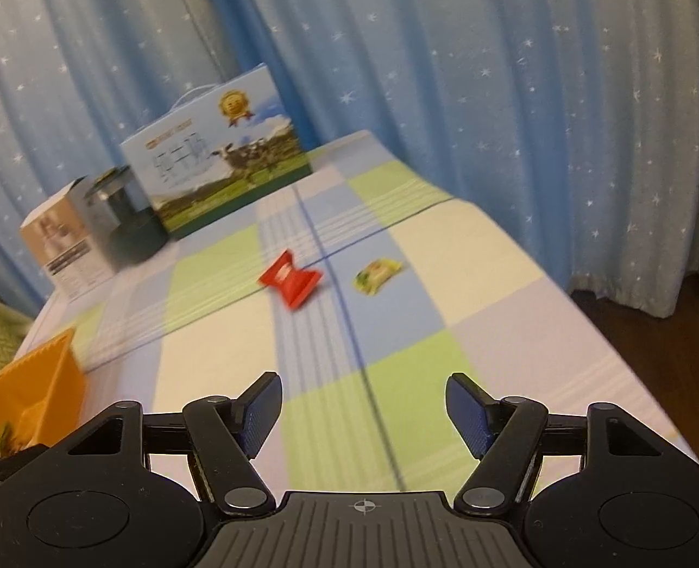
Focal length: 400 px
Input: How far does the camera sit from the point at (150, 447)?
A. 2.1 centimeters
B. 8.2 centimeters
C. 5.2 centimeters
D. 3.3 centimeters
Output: B
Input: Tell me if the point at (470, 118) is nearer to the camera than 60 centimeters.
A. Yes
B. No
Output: B
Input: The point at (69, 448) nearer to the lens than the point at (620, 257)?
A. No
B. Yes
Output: B
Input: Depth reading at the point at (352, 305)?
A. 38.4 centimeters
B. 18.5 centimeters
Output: A
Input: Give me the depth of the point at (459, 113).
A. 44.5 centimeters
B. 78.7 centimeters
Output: B
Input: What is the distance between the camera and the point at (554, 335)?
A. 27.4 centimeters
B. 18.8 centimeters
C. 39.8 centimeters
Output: A
